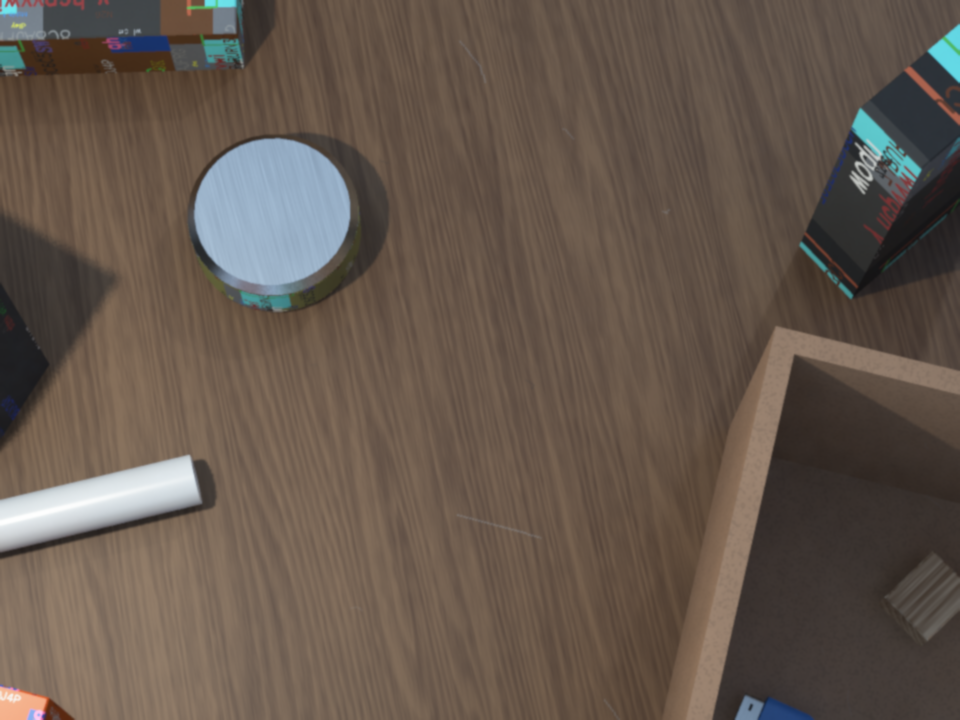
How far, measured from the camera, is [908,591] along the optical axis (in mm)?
1092

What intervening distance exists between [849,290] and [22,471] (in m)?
0.421

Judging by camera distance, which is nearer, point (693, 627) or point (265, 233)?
point (693, 627)

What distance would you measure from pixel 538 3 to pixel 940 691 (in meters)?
0.408

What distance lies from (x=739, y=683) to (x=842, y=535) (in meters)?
0.090

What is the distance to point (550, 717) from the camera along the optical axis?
3.593 ft

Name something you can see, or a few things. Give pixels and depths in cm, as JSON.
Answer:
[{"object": "can", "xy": [274, 222], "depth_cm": 112.7}]

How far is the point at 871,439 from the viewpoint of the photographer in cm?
106.0

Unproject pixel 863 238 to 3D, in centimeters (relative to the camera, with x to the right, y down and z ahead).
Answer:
(18.2, -5.8, 108.8)

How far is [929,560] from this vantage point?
1097mm

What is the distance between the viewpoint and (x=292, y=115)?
1.181 meters

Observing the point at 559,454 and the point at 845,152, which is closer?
the point at 845,152

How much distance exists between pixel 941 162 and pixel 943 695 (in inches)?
10.41

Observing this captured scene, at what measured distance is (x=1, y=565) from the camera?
111.3cm

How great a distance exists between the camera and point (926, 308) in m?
1.156

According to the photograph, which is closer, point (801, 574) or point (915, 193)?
point (915, 193)

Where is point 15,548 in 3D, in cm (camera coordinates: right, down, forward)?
(-22.4, 9.1, 110.3)

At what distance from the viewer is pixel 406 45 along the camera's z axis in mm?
1193
